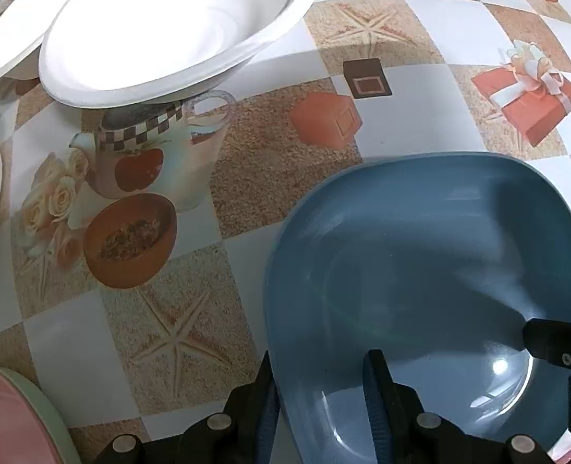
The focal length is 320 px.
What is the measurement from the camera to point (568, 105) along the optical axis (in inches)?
5.87

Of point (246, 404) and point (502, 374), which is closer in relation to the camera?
point (246, 404)

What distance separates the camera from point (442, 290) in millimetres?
124

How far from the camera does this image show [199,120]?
6.09 inches

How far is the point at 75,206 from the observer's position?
5.98 inches

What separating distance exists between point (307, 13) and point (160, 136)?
114 mm

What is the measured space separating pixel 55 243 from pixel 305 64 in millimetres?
168

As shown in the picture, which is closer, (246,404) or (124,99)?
(246,404)

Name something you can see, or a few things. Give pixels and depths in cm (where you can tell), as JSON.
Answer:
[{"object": "glossy checkered tablecloth", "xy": [435, 35], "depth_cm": 15.9}, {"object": "large round white foam plate", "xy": [174, 14]}]

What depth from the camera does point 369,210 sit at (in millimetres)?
123

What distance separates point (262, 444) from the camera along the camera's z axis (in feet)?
0.23

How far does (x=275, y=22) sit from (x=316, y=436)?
17.3cm

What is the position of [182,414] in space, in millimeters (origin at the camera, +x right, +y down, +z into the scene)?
(-52, 85, 131)

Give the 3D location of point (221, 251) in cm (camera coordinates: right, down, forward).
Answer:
(-2.9, 0.8, 14.3)

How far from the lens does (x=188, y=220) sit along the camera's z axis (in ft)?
0.48

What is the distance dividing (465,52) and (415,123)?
0.248 feet

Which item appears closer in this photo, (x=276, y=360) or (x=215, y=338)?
(x=276, y=360)

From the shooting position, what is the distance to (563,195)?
0.14 meters
